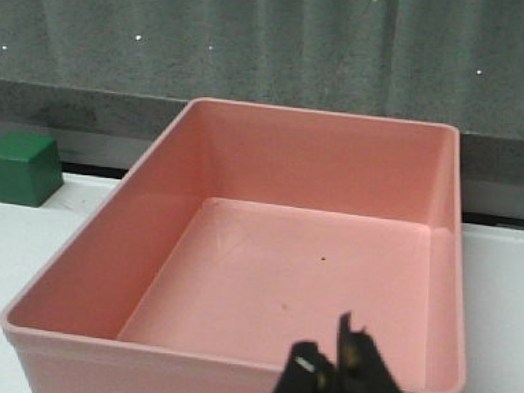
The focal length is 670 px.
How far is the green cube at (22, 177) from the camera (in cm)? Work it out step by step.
Real size ≈ 7.2 cm
Edge pixels: (14, 131), (28, 204)
Size in pixels = √((28 - 14)² + (204 - 131)²) = 74 px
Depth = focal length × real size / size in pixels = 670 × 7.2 / 74 = 65.2 cm
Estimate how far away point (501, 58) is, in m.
0.782
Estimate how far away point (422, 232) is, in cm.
61.7
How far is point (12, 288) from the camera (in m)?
0.527
